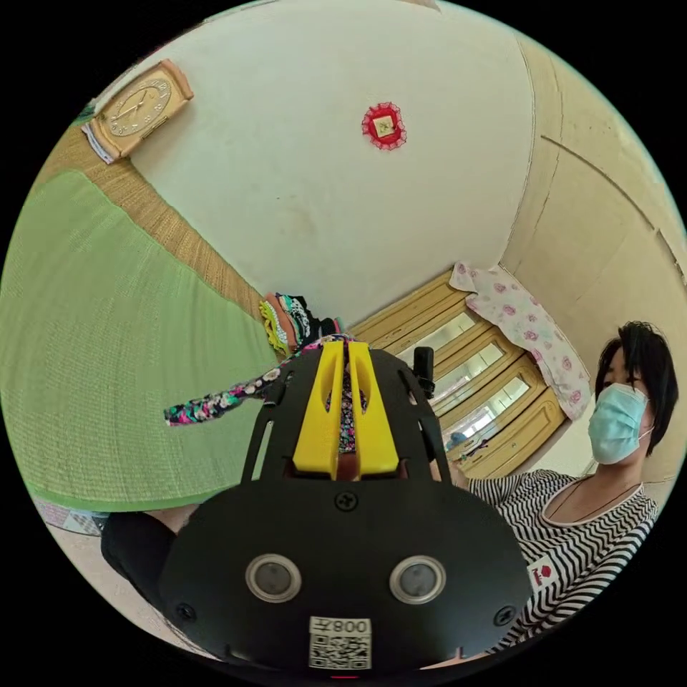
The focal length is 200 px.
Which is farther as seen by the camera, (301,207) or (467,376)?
(467,376)

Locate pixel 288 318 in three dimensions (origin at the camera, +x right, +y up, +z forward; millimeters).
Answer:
(-338, 183, 1125)

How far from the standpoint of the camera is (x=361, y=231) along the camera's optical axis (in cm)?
119.2

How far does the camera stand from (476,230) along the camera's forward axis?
1.562 metres

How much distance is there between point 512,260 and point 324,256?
268.6cm

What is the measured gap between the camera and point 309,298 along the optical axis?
1497mm

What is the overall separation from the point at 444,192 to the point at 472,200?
399mm

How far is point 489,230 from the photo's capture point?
1636mm

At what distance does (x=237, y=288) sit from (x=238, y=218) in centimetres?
37.3

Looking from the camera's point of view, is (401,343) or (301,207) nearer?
(301,207)

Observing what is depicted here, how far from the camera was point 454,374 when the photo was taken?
1624 millimetres

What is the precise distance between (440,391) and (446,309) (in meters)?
0.777

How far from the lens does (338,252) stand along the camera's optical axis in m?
1.264

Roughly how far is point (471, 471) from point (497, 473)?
9.10 inches

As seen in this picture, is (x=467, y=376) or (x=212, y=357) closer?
(x=212, y=357)

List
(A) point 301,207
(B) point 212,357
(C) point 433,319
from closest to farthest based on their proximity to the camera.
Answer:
(B) point 212,357, (A) point 301,207, (C) point 433,319

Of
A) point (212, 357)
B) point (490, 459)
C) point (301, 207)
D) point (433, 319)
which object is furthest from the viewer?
point (433, 319)

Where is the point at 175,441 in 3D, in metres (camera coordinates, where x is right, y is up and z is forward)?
(-0.350, -0.185, 0.299)

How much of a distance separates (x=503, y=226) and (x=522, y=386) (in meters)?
1.789

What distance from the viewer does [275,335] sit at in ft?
3.454

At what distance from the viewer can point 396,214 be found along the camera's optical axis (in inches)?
46.18

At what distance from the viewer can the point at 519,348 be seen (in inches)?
58.04

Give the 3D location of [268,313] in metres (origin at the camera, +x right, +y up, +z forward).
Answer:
(-0.465, 0.217, 1.130)
